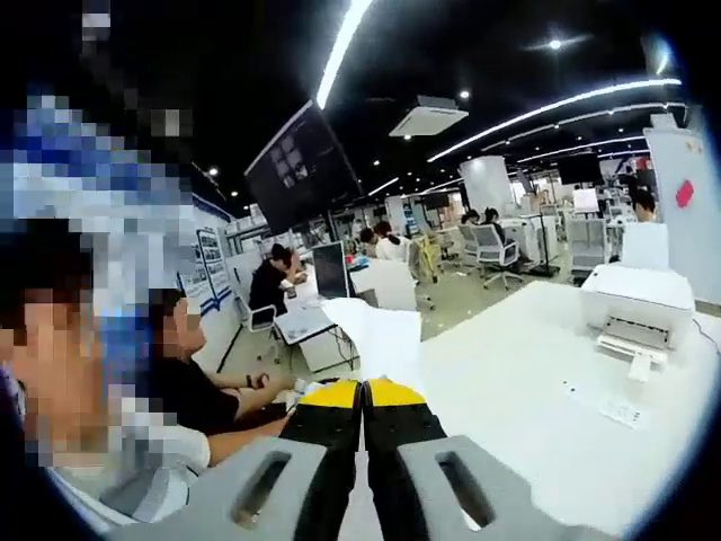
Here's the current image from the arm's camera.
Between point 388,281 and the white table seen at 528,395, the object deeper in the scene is point 388,281.
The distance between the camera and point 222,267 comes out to 3.59 meters.
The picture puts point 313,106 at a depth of 0.57 meters.
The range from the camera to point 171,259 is 1.93 meters.
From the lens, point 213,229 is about 3.50 meters away.
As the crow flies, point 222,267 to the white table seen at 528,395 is 4.26 meters.
